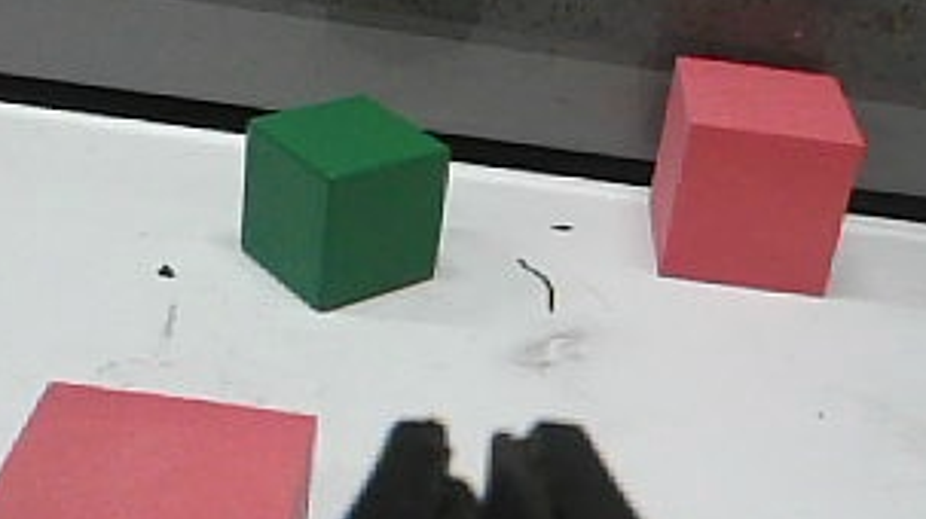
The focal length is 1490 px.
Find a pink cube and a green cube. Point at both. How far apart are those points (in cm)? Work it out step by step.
Pink cube: at (762, 148), depth ≈ 50.1 cm
Green cube: at (340, 178), depth ≈ 45.7 cm
Gap across the image ≈ 13.7 cm
Depth gap = 50.1 - 45.7 = 4.4 cm
Straight-line distance = √(gap across the image² + depth gap²) = √(13.7² + 4.4²) = 14.4 cm
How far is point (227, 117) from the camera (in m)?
0.590
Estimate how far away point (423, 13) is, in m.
0.563
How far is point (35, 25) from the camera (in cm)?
57.6
